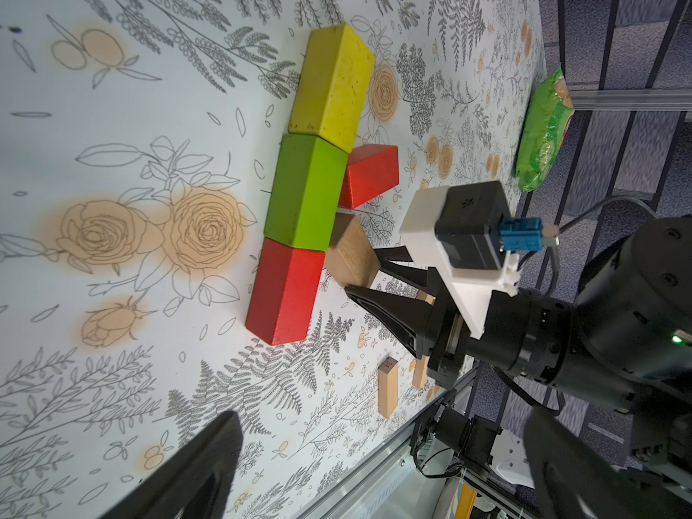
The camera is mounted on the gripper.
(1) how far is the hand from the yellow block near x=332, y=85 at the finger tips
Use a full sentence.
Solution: The distance from the fingertips to the yellow block near x=332, y=85 is 16 cm.
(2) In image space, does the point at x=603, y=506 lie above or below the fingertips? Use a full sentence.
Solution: The point at x=603, y=506 appears below the fingertips in the picture.
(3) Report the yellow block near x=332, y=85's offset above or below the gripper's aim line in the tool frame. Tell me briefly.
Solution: It's 9 cm up.
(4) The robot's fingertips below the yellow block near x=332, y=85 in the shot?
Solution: Yes.
